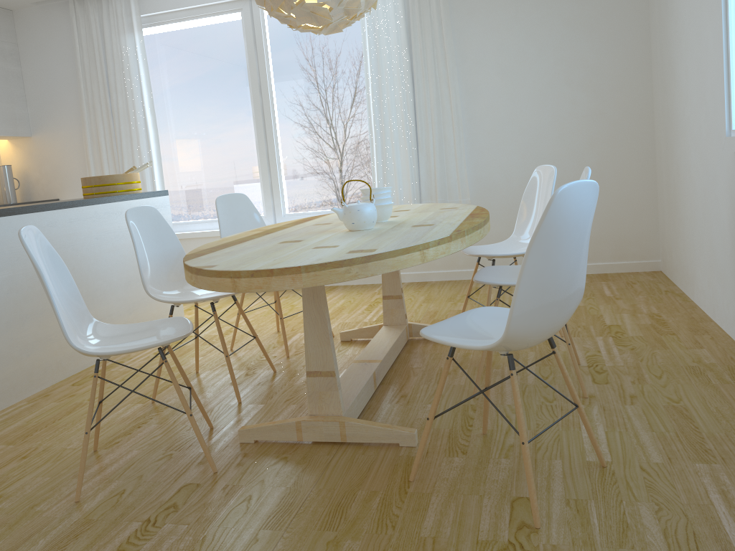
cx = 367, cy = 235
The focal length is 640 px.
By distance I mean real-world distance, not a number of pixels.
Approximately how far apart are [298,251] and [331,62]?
3443mm

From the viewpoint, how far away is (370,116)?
5.11m

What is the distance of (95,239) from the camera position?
3.75 m

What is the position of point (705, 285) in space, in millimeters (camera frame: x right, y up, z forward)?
(1858, -278, 3494)

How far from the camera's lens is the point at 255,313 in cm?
460

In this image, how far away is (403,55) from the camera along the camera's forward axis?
4.91 metres

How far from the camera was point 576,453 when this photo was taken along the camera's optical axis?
207cm

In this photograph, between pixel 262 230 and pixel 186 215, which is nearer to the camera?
pixel 262 230

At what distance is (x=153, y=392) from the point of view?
9.63 feet

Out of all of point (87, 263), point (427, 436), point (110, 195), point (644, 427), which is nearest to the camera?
point (427, 436)

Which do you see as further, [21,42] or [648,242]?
[21,42]

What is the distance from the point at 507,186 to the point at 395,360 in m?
2.21

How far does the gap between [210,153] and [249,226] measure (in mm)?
2010

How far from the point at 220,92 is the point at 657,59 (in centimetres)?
347

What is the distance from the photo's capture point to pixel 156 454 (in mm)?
2366

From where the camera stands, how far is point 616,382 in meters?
2.64

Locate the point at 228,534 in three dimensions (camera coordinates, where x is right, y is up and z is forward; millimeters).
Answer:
(-392, -844, 1793)

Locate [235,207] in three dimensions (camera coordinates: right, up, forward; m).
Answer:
(-0.79, 0.17, 3.81)

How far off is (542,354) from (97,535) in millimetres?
2075

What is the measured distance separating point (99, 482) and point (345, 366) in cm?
131

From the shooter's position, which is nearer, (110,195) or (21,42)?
(110,195)

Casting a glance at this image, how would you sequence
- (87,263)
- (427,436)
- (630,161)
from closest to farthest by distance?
1. (427,436)
2. (87,263)
3. (630,161)

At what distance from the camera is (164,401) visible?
9.63ft
